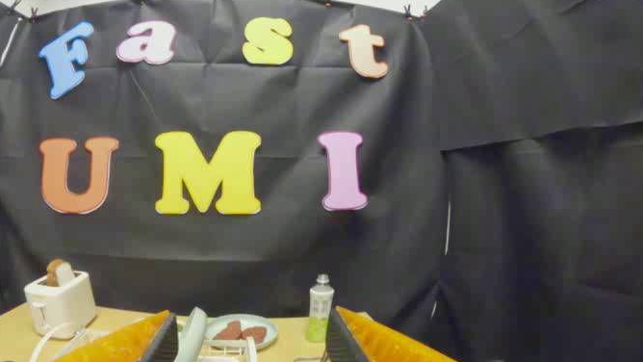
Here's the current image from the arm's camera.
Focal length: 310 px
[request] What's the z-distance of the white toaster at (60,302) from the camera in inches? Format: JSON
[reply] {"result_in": 18.6}
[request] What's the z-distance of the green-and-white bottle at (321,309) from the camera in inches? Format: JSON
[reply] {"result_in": 28.4}
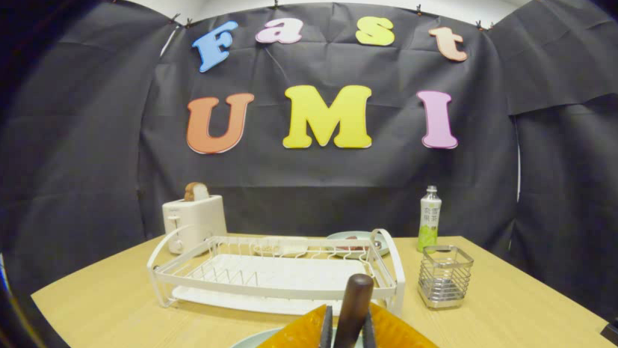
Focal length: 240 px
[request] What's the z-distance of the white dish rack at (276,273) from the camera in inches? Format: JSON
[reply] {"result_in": 18.2}
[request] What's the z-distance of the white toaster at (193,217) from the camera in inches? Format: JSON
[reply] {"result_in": 22.8}
